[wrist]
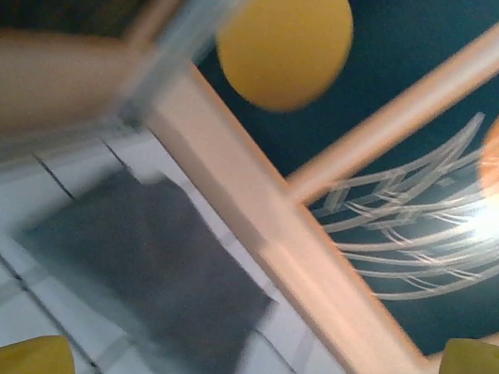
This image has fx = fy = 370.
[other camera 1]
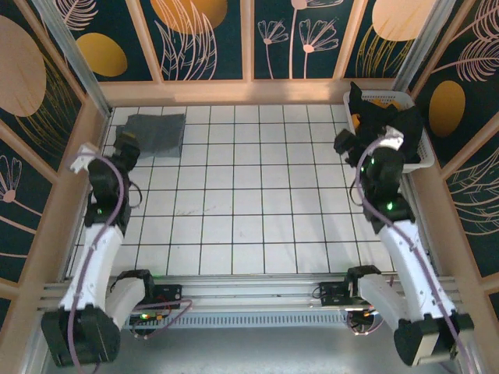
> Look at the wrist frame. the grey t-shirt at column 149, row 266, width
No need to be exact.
25 cm wide.
